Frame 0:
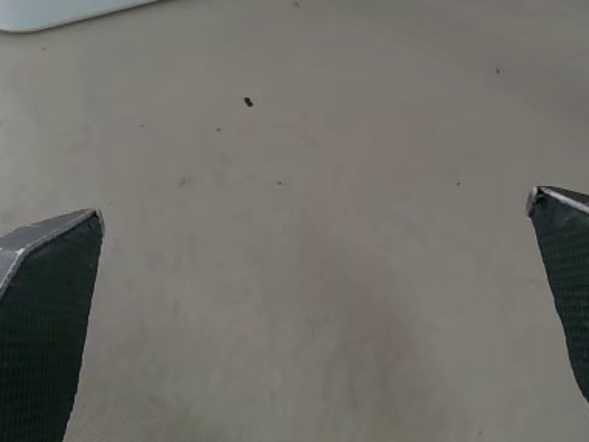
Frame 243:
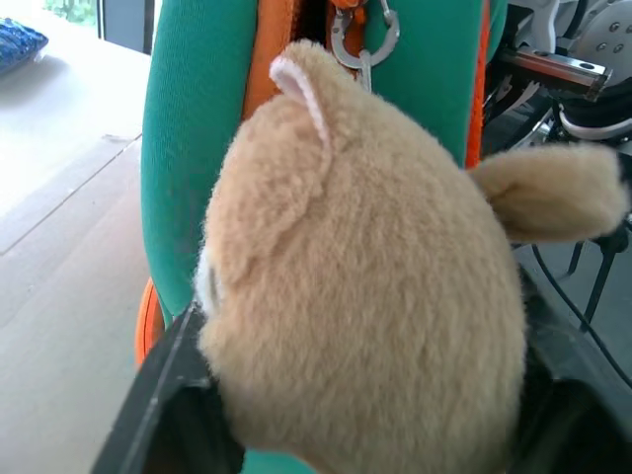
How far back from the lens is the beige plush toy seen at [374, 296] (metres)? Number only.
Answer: 0.057
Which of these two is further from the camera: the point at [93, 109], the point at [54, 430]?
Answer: point at [93, 109]
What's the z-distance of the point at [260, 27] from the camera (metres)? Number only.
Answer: 0.091
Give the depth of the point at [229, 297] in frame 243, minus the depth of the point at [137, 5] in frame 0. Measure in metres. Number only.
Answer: -0.135
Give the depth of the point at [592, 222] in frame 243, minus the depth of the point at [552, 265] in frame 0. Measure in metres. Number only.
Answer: -0.032
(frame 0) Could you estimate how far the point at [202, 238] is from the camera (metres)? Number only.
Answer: 0.150
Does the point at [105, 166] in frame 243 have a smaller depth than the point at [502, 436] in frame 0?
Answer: No.
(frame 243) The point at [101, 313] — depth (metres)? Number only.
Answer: 0.256
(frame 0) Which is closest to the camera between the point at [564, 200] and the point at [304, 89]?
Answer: point at [564, 200]
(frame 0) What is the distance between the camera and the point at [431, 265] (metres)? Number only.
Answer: 0.157
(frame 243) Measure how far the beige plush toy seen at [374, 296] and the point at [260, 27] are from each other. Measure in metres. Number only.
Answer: 0.071
